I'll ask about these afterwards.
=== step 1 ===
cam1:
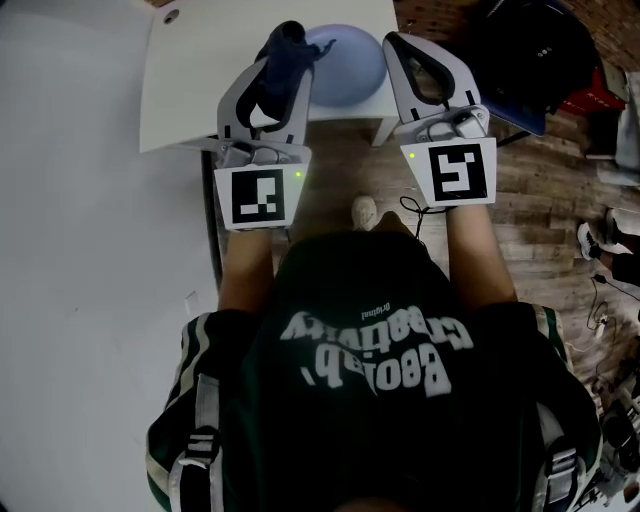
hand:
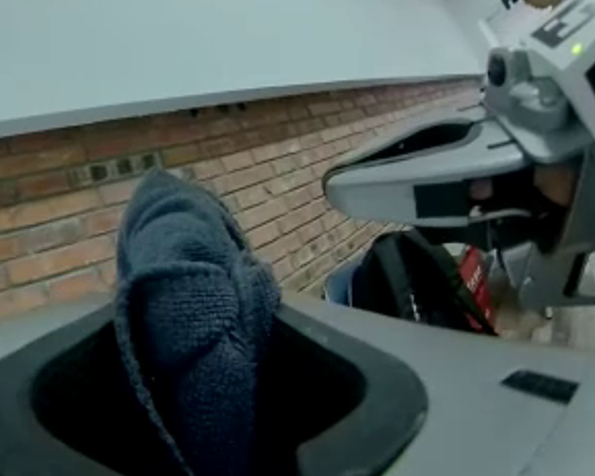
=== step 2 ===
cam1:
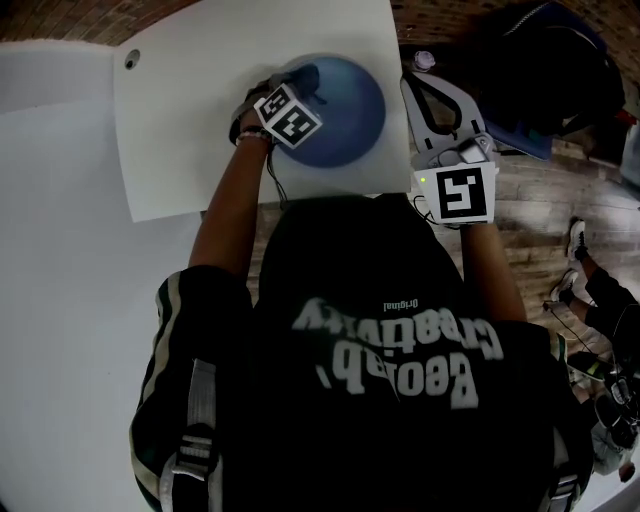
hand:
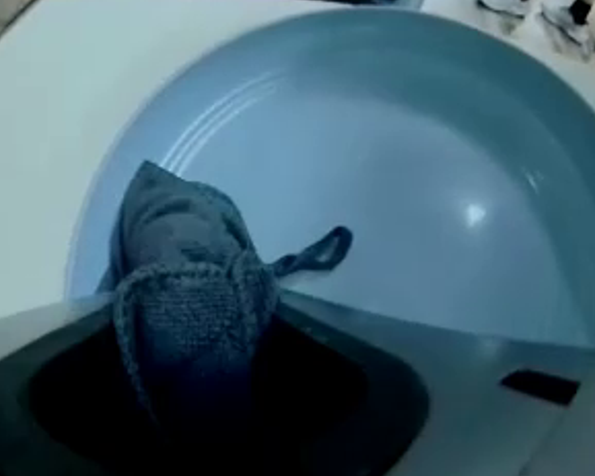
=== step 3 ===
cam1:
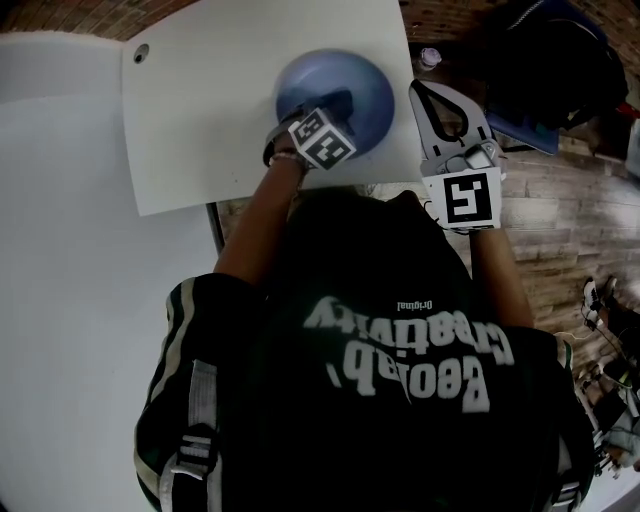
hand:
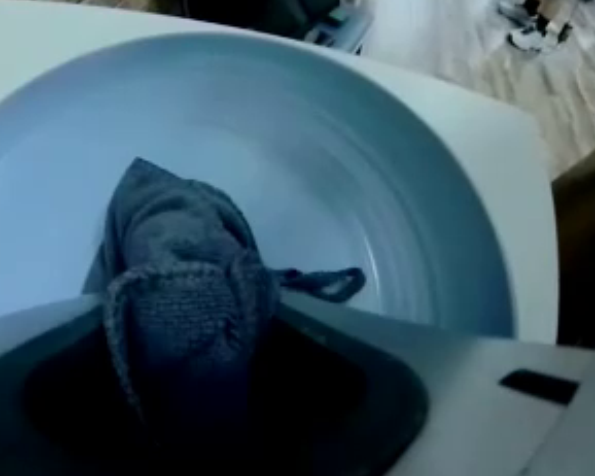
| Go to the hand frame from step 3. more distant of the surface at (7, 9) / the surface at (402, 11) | the surface at (402, 11) |
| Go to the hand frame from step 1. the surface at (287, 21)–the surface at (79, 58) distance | 733mm |
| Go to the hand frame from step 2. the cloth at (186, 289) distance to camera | 80mm |
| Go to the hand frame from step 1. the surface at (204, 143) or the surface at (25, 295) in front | the surface at (25, 295) |
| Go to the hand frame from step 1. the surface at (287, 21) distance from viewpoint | 893mm |
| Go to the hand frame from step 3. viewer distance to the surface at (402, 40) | 1399mm |
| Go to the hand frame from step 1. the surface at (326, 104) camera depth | 1193mm |
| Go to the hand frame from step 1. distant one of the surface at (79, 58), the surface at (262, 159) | the surface at (262, 159) |
